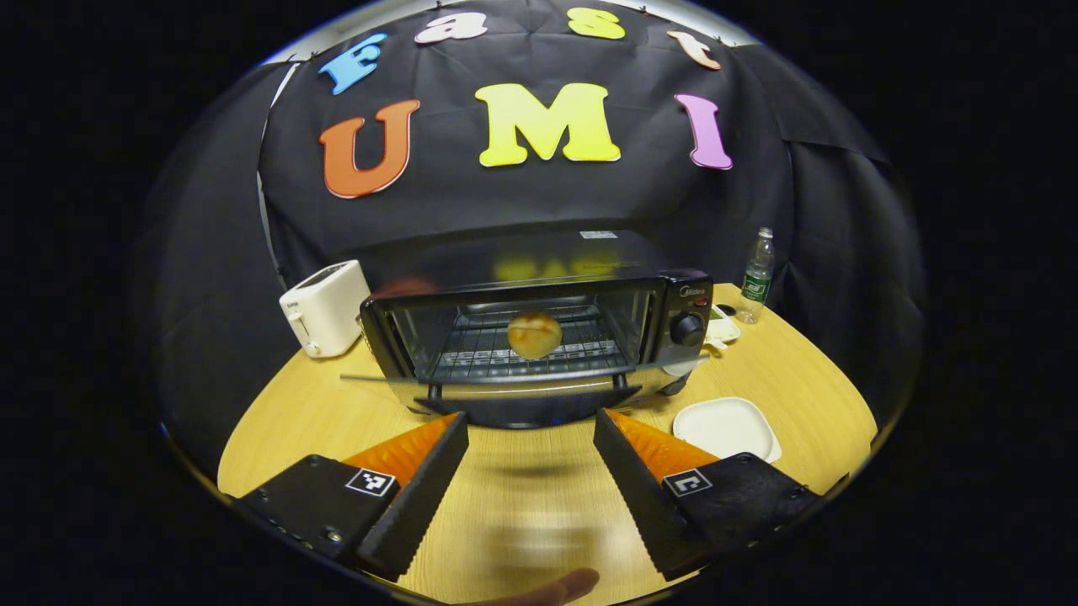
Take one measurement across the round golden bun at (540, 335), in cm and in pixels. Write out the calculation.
True size ~ 6.8 cm
Edge pixels: (507, 335), (562, 335)
Size in pixels = 562 - 507 = 55 px
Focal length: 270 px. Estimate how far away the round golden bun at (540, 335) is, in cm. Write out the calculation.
Distance from the camera = focal length * true size / size in pixels = 270 * 6.8 / 55 = 33.4 cm
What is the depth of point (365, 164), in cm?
49.4
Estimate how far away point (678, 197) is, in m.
0.573
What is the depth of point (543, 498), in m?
0.208
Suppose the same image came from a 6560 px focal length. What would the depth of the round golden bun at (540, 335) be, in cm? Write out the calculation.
Distance from the camera = focal length * true size / size in pixels = 6560 * 6.8 / 55 = 811.1 cm
